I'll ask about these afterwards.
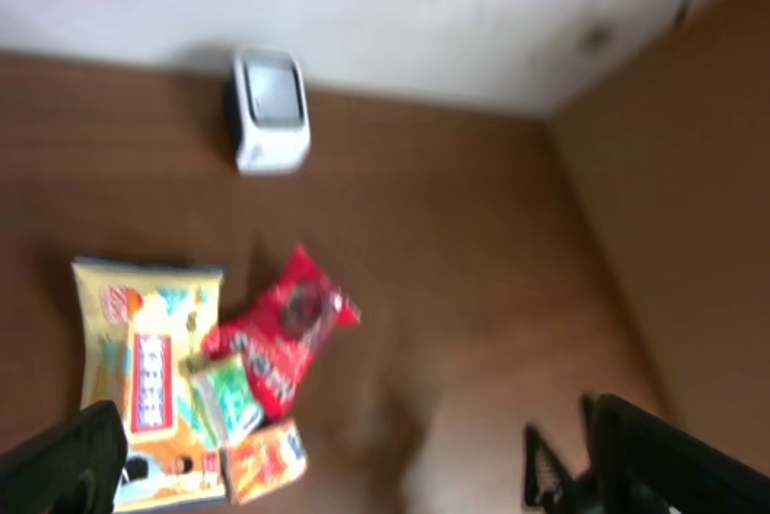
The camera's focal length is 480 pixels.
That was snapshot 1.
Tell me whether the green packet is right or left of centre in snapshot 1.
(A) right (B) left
(B) left
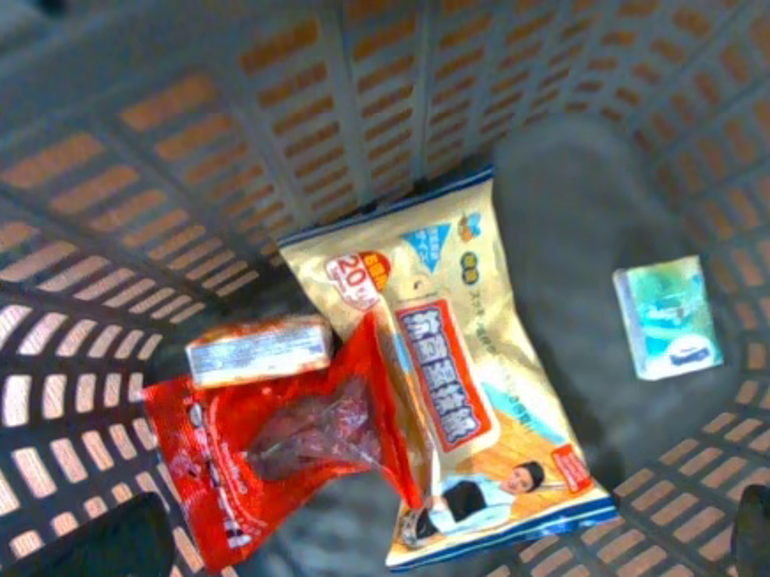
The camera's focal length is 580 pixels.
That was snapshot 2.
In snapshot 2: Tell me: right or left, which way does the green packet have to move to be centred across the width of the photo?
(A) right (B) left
(B) left
